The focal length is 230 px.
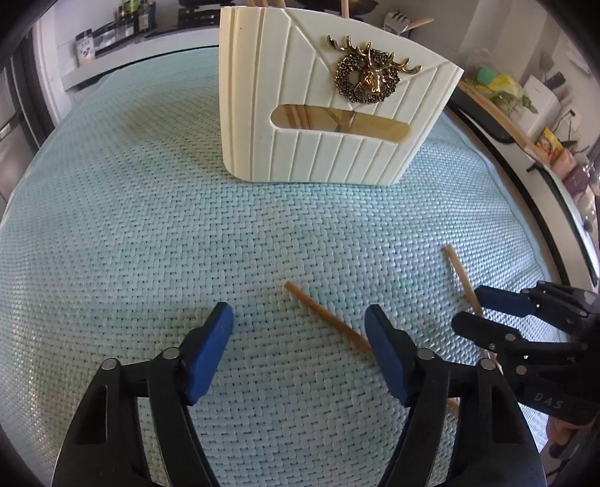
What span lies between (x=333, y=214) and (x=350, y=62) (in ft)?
0.34

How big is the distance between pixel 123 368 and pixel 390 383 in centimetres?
10.4

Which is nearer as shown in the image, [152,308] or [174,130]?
[152,308]

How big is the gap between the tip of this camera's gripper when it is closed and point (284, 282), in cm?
1.7

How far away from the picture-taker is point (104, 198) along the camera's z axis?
0.461 ft

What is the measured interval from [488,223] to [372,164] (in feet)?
0.58

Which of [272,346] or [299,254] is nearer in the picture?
[272,346]

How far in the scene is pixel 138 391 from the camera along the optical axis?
5.6 cm

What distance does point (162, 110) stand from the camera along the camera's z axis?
0.21m

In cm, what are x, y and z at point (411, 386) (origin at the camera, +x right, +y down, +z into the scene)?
(3.9, 4.7, 6.2)

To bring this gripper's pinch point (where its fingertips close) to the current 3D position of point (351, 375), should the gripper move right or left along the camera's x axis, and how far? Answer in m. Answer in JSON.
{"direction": "right", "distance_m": 0.030}

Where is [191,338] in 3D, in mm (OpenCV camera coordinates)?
(-43, 36, 81)

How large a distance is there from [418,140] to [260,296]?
0.512ft

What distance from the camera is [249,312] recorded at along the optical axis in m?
0.12

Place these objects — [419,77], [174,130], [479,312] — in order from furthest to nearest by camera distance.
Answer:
[174,130]
[479,312]
[419,77]

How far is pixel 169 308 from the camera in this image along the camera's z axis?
0.12m

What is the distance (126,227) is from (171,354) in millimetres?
112

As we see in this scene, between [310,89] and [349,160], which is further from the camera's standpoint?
[349,160]

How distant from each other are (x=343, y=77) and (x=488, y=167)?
1.157 feet

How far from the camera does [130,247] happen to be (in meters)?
0.13

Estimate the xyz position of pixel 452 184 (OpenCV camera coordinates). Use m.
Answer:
(0.184, -0.076, 0.223)

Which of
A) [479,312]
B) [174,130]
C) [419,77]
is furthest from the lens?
[174,130]

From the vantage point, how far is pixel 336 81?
9.8cm

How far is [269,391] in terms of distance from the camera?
103mm

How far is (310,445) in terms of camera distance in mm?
89

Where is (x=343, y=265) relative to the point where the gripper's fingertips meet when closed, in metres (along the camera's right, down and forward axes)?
(0.029, -0.024, 0.014)

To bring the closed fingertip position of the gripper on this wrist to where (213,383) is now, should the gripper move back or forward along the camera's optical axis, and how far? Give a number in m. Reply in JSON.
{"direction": "back", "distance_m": 0.031}
